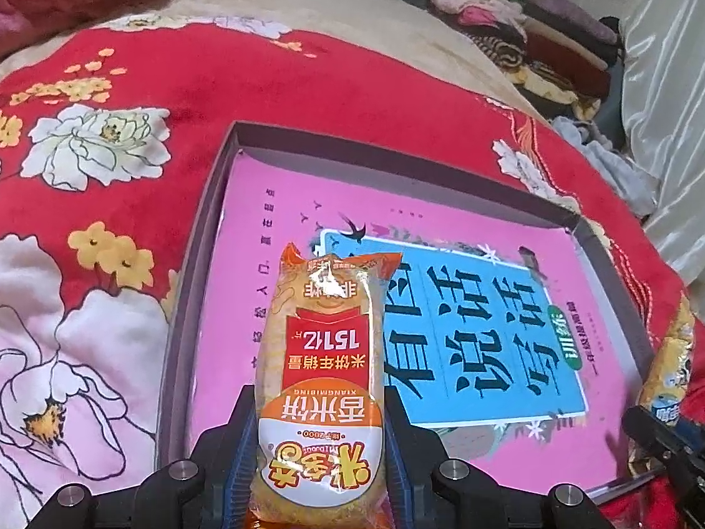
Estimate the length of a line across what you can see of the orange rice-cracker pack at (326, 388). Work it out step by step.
Actual size ~ 3.5 cm
Opposite edges: (256, 384), (382, 392)
Size in the image = sqrt((382 - 256)**2 + (392 - 384)**2) = 126 px
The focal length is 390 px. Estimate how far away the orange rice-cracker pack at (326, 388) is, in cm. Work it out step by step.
Distance = focal length * actual size / size in the image = 390 * 3.5 / 126 = 10.8 cm
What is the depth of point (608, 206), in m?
0.405
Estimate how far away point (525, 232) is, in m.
0.279
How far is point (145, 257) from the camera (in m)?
0.159
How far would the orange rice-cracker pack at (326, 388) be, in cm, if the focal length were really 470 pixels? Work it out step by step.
Distance = focal length * actual size / size in the image = 470 * 3.5 / 126 = 13.1 cm
